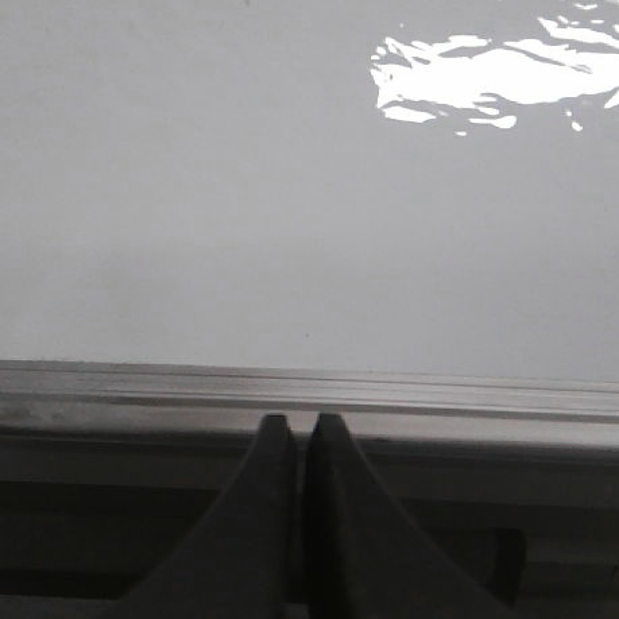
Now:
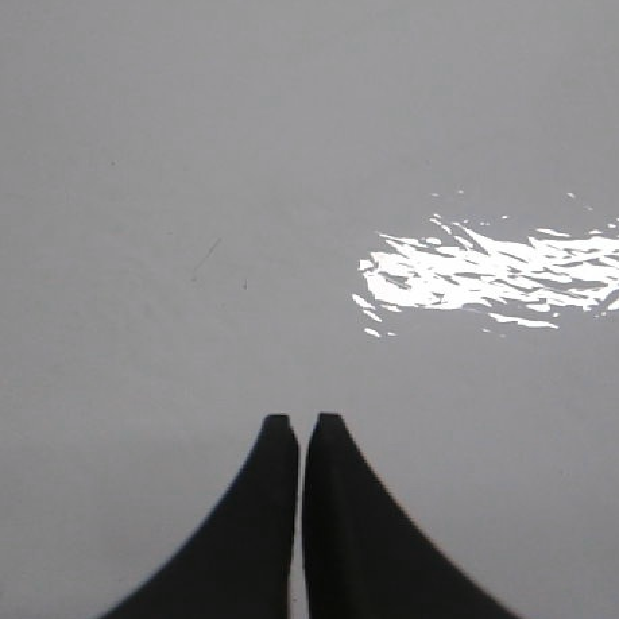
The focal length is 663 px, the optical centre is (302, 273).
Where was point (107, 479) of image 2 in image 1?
[98, 212]
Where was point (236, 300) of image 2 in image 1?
[238, 9]
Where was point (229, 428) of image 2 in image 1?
[233, 159]
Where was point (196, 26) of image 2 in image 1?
out of view
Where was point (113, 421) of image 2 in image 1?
[100, 150]
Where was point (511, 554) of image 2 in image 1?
[546, 291]
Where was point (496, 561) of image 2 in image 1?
[529, 298]
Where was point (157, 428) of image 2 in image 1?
[150, 158]
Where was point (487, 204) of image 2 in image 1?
out of view
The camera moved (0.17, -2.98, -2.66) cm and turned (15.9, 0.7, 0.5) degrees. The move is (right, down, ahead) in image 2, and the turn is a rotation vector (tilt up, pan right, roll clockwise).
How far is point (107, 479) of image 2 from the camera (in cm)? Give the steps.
Same point in image 1: (98, 212)
Lens distortion: small
With the camera's turn undone = (98, 212) rotated by (-15.9, -0.7, -0.5) degrees = (86, 400)
Disparity in y = 400 - 479 = -79 px
Pixels from centre = 400 - 273 = 127 px
Depth = (focal length * move down - pixels from centre * move ahead) / disparity = (663 * (-2.98) - 127 * (-2.66)) / (-79) = (-1975.74 - (-337.82)) / (-79) = -1637.92 / (-79) = 20.7 cm
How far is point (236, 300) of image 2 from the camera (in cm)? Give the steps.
Same point in image 1: (238, 9)
Lens distortion: small
With the camera's turn undone = (238, 9) rotated by (-15.9, -0.7, -0.5) degrees = (233, 206)
Disparity in y = 206 - 300 = -94 px
Pixels from centre = 206 - 273 = -67 px
Depth = (focal length * move down - pixels from centre * move ahead) / disparity = (663 * (-2.98) - (-67) * (-2.66)) / (-94) = (-1975.74 - 178.22) / (-94) = -2153.96 / (-94) = 22.9 cm
